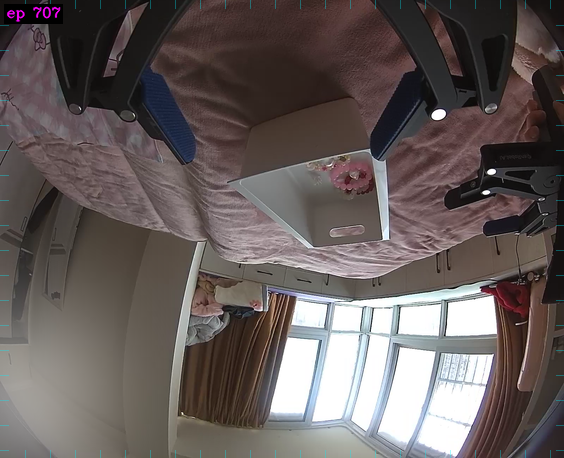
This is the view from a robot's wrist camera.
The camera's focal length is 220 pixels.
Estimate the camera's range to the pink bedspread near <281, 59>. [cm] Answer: 18.6
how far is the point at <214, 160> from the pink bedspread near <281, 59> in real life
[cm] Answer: 19.8
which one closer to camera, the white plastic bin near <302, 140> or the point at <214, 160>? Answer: white plastic bin near <302, 140>
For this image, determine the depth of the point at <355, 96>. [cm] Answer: 22.7
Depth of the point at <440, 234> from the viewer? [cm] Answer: 49.9
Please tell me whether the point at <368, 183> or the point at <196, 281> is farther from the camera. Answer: point at <196, 281>
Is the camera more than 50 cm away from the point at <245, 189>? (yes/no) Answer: no
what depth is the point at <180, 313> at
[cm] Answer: 125.4
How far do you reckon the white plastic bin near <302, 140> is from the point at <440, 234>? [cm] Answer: 52.1
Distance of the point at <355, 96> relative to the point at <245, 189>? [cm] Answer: 18.5
